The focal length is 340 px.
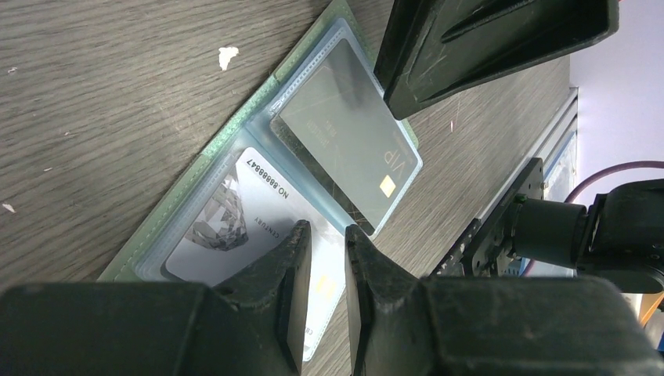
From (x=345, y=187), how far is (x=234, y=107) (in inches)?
2.57

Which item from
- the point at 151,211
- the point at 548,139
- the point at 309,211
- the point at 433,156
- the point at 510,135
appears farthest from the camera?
the point at 548,139

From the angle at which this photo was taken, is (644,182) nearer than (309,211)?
No

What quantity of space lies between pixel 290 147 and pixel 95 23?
0.076 meters

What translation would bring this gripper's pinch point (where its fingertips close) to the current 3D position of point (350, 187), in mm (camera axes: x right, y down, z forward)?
(12, -19, 22)

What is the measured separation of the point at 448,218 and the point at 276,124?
0.608 ft

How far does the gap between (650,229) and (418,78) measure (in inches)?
9.79

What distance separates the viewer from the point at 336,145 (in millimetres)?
161

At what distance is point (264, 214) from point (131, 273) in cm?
5.0

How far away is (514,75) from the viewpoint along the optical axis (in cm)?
33.6

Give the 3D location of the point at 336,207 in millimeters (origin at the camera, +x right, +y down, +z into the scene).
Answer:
(2, 9, 167)

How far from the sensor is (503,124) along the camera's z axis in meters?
0.331

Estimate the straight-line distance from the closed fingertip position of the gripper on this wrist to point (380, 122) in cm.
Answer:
7.0

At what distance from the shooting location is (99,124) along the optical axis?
10.3cm

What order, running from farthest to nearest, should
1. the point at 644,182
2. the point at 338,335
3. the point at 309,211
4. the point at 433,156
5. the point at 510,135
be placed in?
the point at 510,135
the point at 644,182
the point at 433,156
the point at 338,335
the point at 309,211

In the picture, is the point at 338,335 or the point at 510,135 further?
the point at 510,135

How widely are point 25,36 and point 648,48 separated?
2.062ft

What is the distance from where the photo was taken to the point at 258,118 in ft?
0.439

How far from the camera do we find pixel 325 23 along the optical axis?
0.156 meters

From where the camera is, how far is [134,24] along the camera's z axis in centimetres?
10.7

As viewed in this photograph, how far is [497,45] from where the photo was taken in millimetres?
128

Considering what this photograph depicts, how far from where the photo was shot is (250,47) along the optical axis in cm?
13.5

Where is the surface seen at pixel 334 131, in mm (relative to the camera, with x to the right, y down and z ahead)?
(1, -27, 160)

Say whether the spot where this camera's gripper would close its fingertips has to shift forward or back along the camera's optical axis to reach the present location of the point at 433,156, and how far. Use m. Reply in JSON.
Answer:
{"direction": "forward", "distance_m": 0.095}

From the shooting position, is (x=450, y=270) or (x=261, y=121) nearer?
(x=261, y=121)

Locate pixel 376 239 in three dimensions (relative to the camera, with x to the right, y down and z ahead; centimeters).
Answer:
(2.7, 3.0, 20.9)

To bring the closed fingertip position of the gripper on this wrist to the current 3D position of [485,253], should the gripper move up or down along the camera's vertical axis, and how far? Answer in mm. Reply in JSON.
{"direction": "down", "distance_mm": 41}
